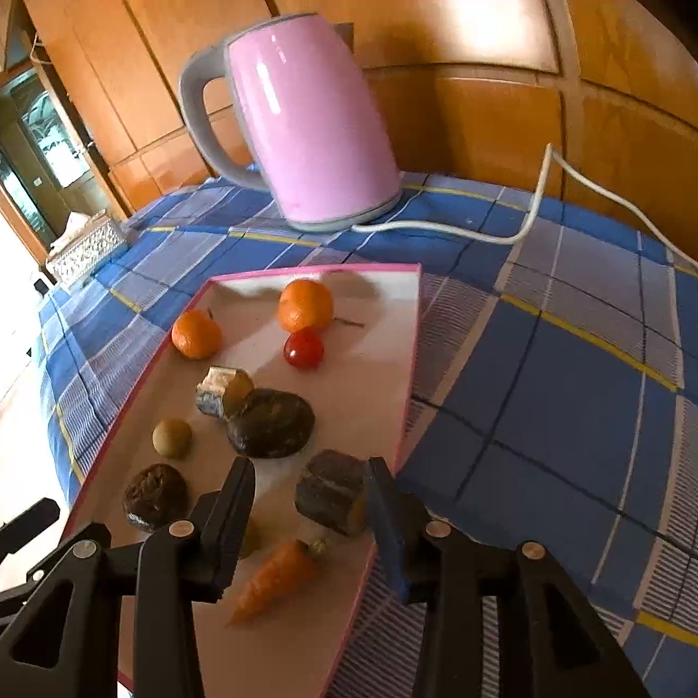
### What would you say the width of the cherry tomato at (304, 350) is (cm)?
2.6

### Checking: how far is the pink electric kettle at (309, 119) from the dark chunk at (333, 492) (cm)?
29.4

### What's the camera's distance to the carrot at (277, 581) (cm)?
12.4

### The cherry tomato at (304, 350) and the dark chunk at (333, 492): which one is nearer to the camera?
dark chunk

